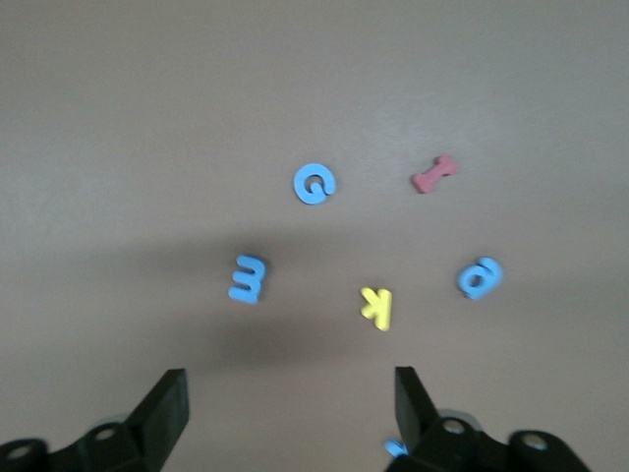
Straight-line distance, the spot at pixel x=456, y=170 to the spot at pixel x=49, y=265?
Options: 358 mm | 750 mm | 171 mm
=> 358 mm
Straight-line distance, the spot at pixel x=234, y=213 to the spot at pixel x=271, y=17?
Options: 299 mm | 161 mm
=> 161 mm
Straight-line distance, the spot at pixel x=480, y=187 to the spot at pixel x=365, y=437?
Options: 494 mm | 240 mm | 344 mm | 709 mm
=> 240 mm
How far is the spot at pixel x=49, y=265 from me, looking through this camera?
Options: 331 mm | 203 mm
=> 331 mm
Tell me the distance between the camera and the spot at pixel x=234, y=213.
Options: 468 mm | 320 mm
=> 320 mm
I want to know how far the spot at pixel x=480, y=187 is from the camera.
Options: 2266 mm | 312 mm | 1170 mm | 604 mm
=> 312 mm
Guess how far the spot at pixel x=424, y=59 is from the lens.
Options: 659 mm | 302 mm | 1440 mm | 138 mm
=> 302 mm
